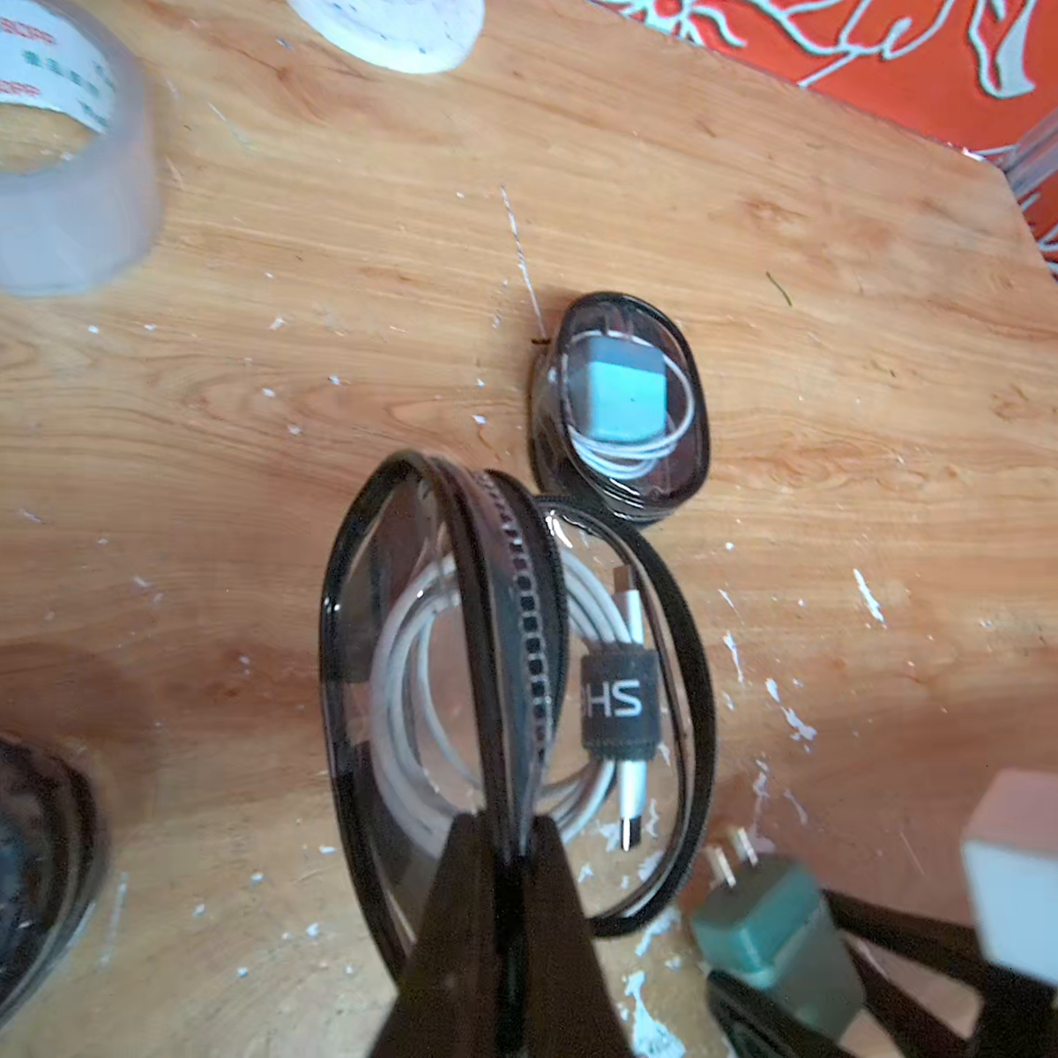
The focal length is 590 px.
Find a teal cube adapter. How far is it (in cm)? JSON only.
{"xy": [763, 927], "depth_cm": 19.9}
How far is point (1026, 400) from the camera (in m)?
0.461
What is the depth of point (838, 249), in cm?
43.6
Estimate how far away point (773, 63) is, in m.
0.519
